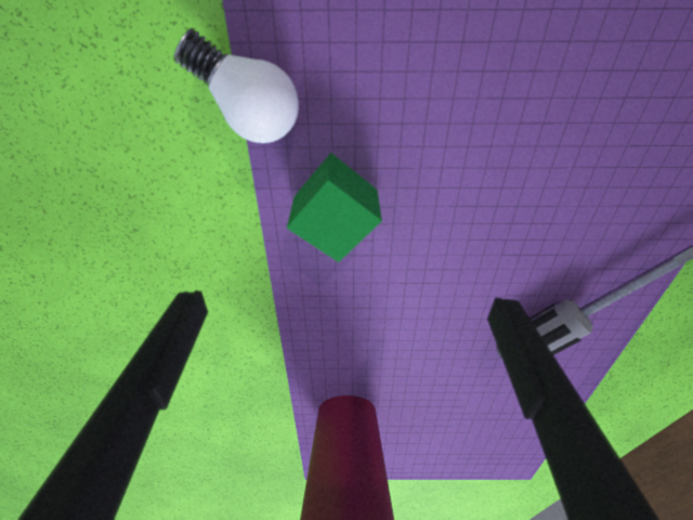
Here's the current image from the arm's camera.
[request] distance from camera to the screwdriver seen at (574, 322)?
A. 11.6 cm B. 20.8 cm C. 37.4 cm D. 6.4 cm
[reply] B. 20.8 cm
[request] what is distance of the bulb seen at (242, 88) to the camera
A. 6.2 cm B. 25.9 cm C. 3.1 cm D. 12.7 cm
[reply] D. 12.7 cm
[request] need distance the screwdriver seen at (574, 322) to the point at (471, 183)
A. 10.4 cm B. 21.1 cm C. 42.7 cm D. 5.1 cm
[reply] A. 10.4 cm
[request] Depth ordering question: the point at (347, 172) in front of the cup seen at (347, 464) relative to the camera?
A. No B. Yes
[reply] B. Yes
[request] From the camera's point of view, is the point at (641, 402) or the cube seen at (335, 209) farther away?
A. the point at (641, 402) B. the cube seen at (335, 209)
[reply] A. the point at (641, 402)
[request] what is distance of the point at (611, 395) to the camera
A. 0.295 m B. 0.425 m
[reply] A. 0.295 m
